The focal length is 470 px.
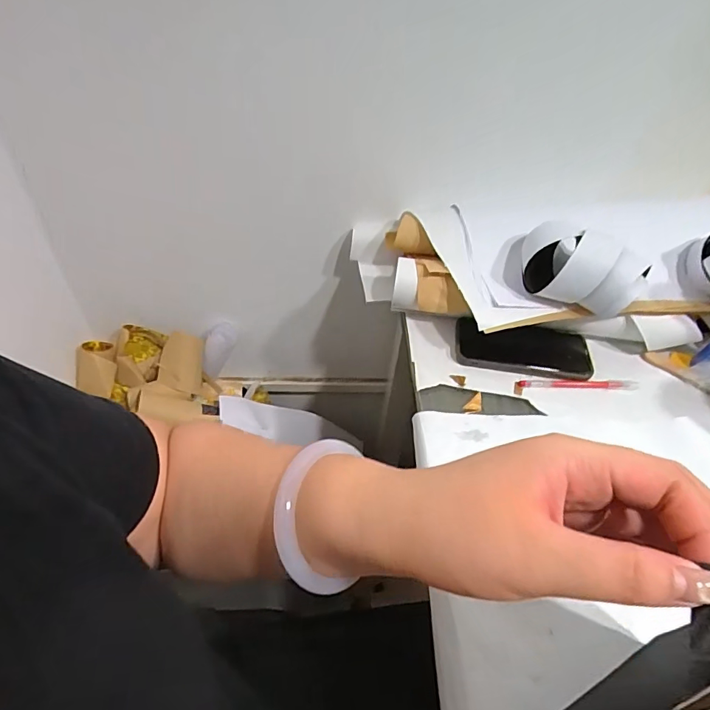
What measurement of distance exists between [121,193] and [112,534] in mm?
487

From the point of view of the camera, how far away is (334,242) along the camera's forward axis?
27.69 inches

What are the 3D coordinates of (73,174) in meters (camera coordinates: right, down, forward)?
(-0.339, -0.218, 0.562)

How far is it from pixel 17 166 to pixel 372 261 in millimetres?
471

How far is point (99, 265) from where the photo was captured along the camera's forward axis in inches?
28.31

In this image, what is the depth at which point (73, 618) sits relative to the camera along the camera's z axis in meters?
0.195

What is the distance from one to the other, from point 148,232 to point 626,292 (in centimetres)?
61.1

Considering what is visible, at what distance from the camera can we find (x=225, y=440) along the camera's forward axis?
33.7 cm

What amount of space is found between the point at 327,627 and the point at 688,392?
500 millimetres

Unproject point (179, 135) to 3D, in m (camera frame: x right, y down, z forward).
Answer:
(-0.174, -0.218, 0.463)

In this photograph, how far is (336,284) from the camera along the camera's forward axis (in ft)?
2.553

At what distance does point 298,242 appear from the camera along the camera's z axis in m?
0.689

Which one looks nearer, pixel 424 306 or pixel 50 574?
pixel 50 574

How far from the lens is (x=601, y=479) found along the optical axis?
0.188 metres

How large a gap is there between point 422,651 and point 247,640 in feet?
0.614

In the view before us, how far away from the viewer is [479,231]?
2.373ft

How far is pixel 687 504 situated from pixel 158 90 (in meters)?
0.462

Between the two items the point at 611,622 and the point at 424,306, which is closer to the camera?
the point at 611,622

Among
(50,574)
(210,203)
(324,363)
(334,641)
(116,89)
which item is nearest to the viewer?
(50,574)

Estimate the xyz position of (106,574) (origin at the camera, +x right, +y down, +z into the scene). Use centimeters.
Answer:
(-11.6, 10.3, 21.9)

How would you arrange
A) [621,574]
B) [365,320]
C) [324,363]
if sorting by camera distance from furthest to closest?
[324,363]
[365,320]
[621,574]

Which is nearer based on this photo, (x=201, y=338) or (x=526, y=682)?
(x=526, y=682)

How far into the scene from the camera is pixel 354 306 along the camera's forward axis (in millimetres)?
803
